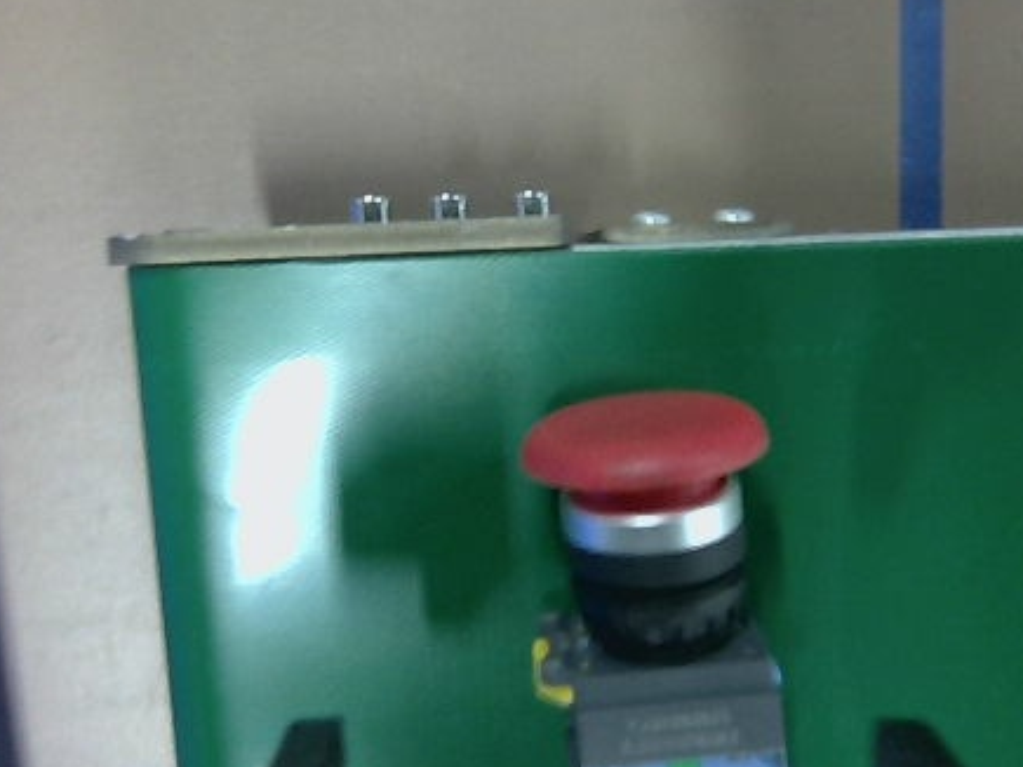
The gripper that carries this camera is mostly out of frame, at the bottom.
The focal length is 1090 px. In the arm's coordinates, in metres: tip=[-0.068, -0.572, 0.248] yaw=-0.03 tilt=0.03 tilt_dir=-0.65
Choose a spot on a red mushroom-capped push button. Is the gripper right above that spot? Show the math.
Red mushroom-capped push button: pixel (633, 452)
Where the gripper would land: (600, 646)
Offset right in the image: about 0.006 m
Offset up in the image: about 0.037 m
Image right, in the arm's axes = (cos(yaw), sin(yaw)) = (cos(-0.03), sin(-0.03)) = (1.000, -0.030)
Image up, in the arm's axes = (-sin(yaw), cos(yaw)) = (0.030, 1.000)
Move = offset right * image right + offset up * image up = 0.006 * (1.000, -0.030) + 0.037 * (0.030, 1.000) = (0.007, 0.037) m
New position = tip + move = (-0.068, -0.572) + (0.007, 0.037) = (-0.061, -0.535) m
Distance to move = sqrt(0.007^2 + 0.037^2) = 0.038 m
Lined up (within 0.02 m)? 0.038 >= 0.02, so no
